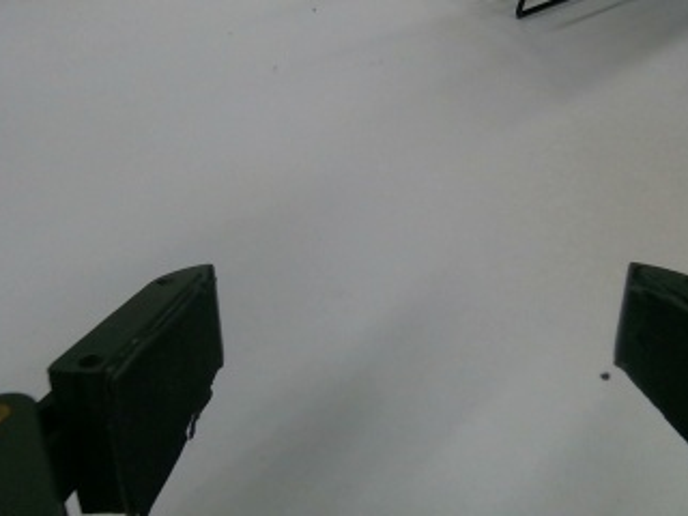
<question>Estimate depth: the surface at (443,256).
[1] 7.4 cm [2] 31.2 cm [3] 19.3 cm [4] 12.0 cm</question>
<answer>3</answer>
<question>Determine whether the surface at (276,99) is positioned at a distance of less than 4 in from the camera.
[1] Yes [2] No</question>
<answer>2</answer>
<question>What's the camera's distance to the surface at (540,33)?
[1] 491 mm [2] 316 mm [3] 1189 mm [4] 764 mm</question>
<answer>2</answer>
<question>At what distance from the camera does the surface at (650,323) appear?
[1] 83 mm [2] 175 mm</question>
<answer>1</answer>
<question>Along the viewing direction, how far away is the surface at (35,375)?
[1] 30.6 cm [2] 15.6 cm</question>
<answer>2</answer>
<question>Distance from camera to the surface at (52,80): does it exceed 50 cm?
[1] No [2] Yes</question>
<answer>1</answer>
